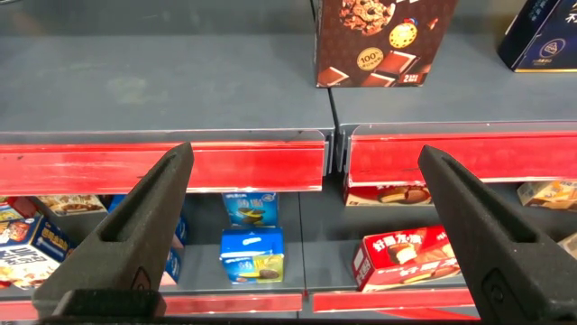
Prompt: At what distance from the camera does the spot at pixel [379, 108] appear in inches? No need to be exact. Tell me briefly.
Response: I'd estimate 9 inches.

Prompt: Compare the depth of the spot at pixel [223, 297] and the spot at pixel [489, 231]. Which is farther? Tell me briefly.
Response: The spot at pixel [223, 297] is deeper.

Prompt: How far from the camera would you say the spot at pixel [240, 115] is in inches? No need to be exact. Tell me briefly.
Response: Somewhere near 9 inches.

